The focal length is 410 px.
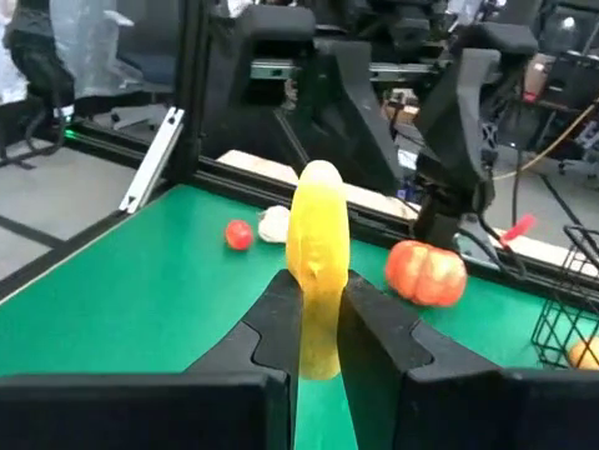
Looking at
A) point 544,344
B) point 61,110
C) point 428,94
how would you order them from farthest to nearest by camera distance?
point 61,110 → point 544,344 → point 428,94

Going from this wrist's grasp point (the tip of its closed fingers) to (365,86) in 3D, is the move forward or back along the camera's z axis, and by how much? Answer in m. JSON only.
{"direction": "forward", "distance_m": 0.101}

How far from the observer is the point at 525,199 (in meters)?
3.383

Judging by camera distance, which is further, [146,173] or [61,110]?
[61,110]

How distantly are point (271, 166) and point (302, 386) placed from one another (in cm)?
44.5

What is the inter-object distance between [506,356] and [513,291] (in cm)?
13.6

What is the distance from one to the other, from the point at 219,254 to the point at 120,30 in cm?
284.9

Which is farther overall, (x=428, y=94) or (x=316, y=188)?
(x=428, y=94)

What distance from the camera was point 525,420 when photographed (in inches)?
1.49

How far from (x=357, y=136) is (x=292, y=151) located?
12.29 inches

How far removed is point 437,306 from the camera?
17.62 inches

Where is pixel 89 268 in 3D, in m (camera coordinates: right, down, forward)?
(-0.201, 0.041, 0.380)

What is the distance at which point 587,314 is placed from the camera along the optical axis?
49.8 cm

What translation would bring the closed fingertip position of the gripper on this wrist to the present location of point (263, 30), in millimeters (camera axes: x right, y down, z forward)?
(-24, -110, 82)

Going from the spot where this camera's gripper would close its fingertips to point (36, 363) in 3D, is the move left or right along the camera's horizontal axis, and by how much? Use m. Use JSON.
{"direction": "left", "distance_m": 0.193}

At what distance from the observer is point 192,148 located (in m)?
0.553

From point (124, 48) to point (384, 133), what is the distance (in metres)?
3.078

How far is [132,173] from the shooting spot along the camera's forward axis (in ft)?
1.964

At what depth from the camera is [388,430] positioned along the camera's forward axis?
71 millimetres

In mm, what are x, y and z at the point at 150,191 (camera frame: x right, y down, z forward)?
(-188, -42, 505)

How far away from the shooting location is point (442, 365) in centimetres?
6.1

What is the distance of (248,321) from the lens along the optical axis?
76 mm

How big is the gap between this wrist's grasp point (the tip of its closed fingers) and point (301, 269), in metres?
0.017

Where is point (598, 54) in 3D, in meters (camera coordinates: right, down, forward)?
(2.463, -1.406, 3.392)

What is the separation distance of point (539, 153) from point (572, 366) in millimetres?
4005

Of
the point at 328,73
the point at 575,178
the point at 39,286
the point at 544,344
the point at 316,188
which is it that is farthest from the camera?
the point at 575,178

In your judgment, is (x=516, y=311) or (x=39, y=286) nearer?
(x=39, y=286)
